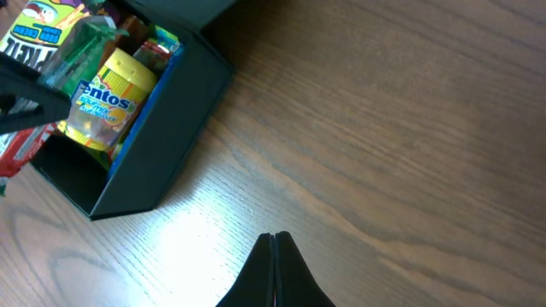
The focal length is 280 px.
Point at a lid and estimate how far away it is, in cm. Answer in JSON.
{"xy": [122, 63], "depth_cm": 24.9}
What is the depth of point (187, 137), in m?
0.29
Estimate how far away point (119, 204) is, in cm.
25.4
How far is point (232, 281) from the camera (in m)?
0.27
